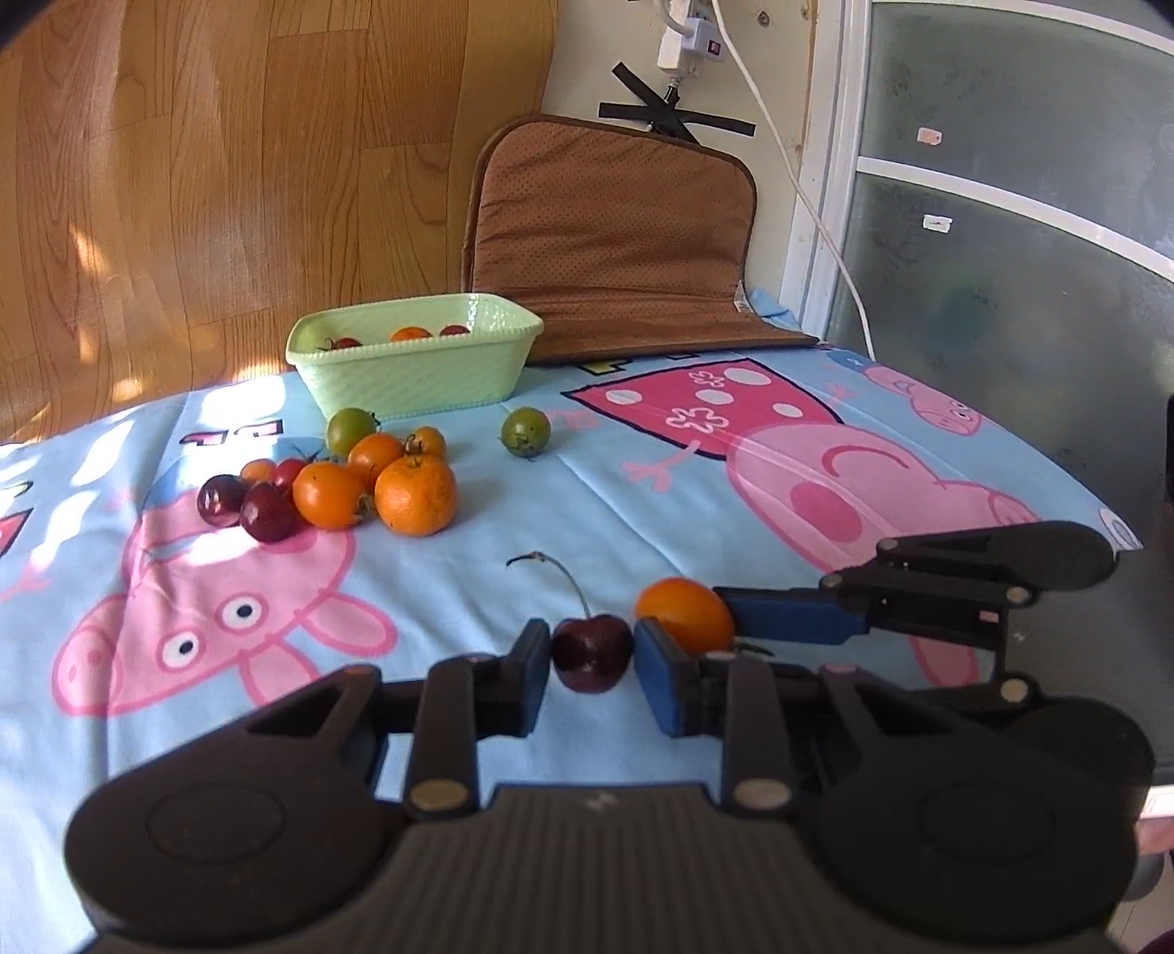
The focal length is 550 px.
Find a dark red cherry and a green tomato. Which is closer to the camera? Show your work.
Dark red cherry: pixel (591, 652), depth ~ 13.9 cm
Green tomato: pixel (525, 430), depth ~ 28.8 cm
Comparison: 13.9 < 28.8
Closer: dark red cherry
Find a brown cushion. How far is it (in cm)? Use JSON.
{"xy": [610, 235], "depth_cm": 54.6}
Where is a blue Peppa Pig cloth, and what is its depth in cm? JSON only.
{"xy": [808, 470], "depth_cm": 31.1}
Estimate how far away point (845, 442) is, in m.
0.353
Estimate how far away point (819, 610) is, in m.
0.159
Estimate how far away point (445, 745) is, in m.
0.071
